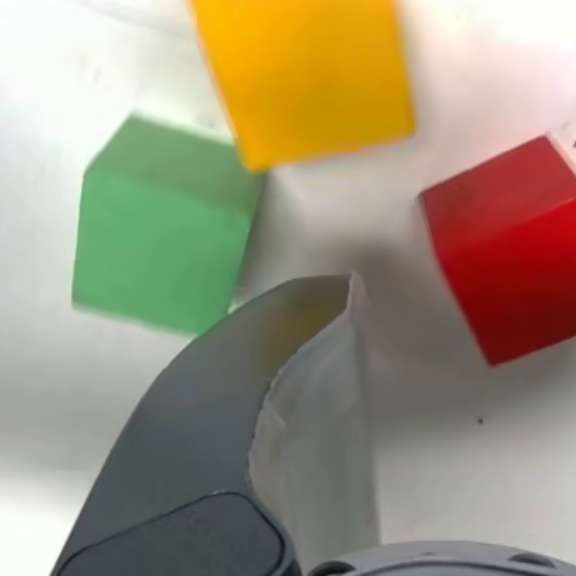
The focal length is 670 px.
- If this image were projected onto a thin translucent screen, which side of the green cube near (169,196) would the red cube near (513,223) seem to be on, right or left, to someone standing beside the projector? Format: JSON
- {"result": "right"}
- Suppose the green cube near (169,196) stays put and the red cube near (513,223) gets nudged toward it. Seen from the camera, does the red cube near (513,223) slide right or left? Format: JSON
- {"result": "left"}
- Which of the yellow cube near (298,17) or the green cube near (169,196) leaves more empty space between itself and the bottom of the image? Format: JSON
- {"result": "the yellow cube"}
